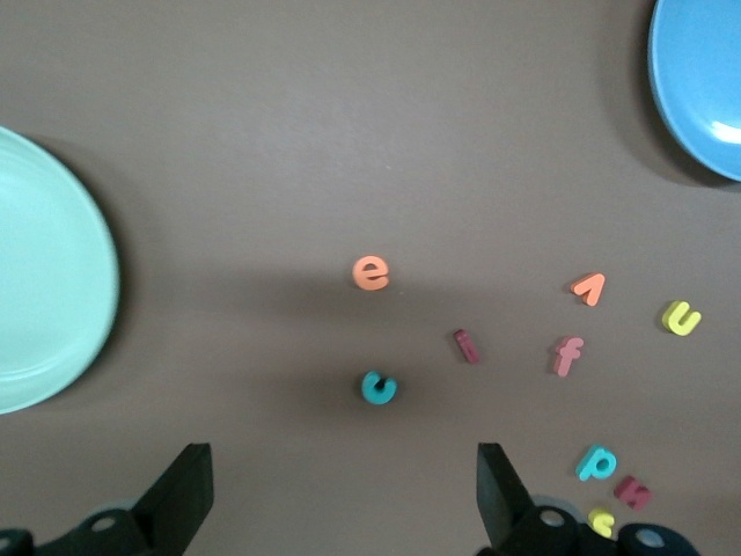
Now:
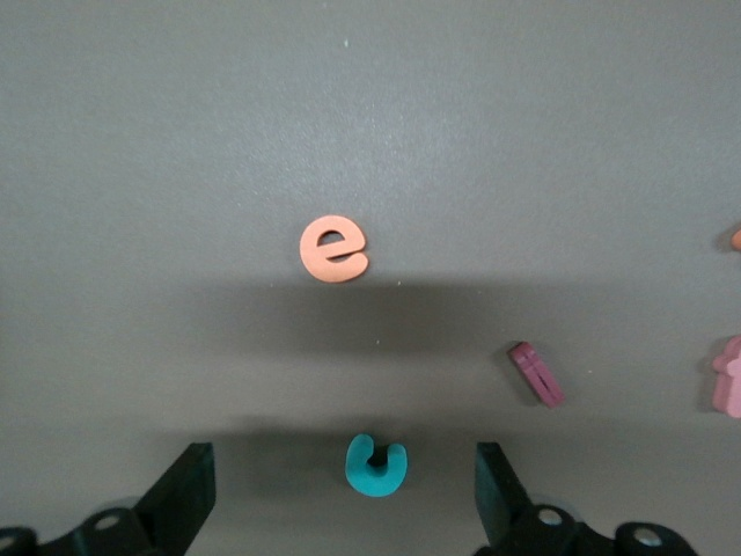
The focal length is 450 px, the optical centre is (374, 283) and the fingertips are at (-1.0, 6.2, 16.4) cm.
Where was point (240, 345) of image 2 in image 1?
[305, 318]
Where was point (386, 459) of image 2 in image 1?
[384, 384]
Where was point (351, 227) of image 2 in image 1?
[381, 263]
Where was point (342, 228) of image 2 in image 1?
[376, 263]
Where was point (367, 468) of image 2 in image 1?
[374, 389]
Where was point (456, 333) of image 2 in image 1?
[428, 322]
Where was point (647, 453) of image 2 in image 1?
[518, 392]
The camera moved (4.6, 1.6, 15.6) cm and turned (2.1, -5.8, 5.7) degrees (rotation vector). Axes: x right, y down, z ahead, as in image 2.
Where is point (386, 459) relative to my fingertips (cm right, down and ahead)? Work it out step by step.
Same point in image 1: (384, 384)
Lens distortion: small
Corrected for the turn = (384, 384) rotated by (-2.1, 5.8, -5.7) degrees = (441, 399)
Parallax in y = 399 − 459 = -60 px
Pixels from centre = 399 − 283 = 116 px
Depth = (focal length × move down − pixels from centre × move ahead) / parallax = (450 × 1.6 − 116 × 15.6) / (-60) = (720 − 1809.6) / (-60) = -1089.6 / (-60) = 18.2 cm
Right of the camera = (x − centre x) × depth / focal length = (386 − 374) × 18.2 / 450 = 0.5 cm
Down from the camera = (y − centre y) × depth / focal length = (459 − 283) × 18.2 / 450 = 7.1 cm
From the fingertips = (right, down, depth) − fingertips = (0.5, 7.1, 18.2) − (-1.0, 6.2, 16.4) = (1.5, 0.9, 1.8) cm
Between the fingers? no
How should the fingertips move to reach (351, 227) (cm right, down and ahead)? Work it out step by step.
Same point in image 1: (381, 263)
Lens distortion: small
Corrected for the turn = (381, 263) rotated by (-2.1, 5.8, -5.7) degrees = (425, 277)
Parallax in x = 425 − 351 = 74 px
Pixels from centre = 425 − 374 = 51 px
Depth = (focal length × move right − pixels from centre × move ahead) / parallax = (450 × 4.6 − 51 × 15.6) / 74 = (2070 − 795.6) / 74 = 1274.4 / 74 = 17.2 cm
Right of the camera = (x − centre x) × depth / focal length = (351 − 374) × 17.2 / 450 = -0.9 cm
Down from the camera = (y − centre y) × depth / focal length = (227 − 283) × 17.2 / 450 = -2.1 cm
From the fingertips = (right, down, depth) − fingertips = (-0.9, -2.1, 17.2) − (-1.0, 6.2, 16.4) = (0.1, -8.3, 0.8) cm
Between the fingers? no
